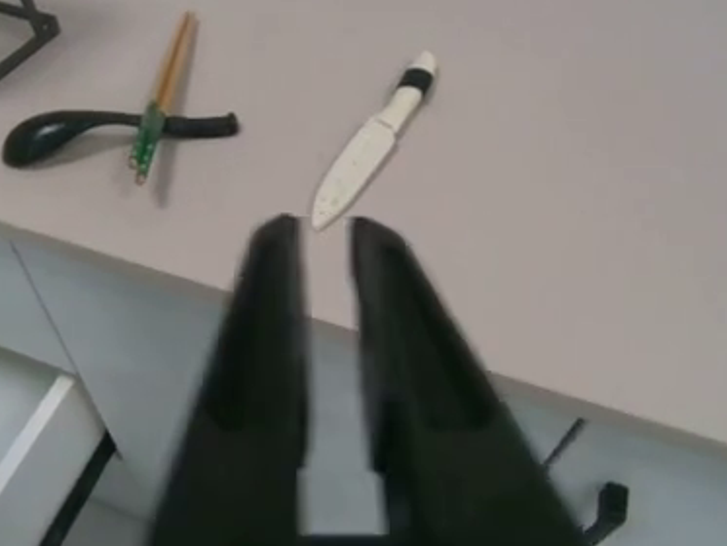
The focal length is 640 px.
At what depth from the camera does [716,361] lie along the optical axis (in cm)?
41.7

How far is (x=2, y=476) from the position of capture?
56.0cm

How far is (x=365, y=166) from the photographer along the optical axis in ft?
1.524

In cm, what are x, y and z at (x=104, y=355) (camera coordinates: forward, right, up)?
(53.8, -22.8, -7.3)

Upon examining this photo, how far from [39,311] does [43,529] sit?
291 mm

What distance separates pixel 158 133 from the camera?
43.3 cm

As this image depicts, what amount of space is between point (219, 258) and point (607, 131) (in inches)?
13.62

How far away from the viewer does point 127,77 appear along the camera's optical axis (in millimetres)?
511

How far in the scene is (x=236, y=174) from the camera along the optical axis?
1.478 ft

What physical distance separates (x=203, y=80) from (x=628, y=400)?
39.0 cm

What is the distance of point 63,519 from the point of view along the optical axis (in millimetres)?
675

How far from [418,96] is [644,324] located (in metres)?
0.239

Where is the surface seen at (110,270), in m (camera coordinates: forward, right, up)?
(0.397, -0.164, 0.002)

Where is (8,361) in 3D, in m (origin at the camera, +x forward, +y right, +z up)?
(0.760, -0.449, -0.114)

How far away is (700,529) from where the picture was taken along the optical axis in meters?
0.500

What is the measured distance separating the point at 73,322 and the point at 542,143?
409mm

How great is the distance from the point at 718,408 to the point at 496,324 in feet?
0.428

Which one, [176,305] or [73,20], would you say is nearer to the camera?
[176,305]

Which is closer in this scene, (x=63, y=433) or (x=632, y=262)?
(x=632, y=262)

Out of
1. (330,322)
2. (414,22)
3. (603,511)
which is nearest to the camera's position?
(330,322)

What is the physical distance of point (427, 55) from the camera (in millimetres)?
551

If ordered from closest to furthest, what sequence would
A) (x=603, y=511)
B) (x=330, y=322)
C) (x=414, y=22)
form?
1. (x=330, y=322)
2. (x=603, y=511)
3. (x=414, y=22)

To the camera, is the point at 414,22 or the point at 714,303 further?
the point at 414,22
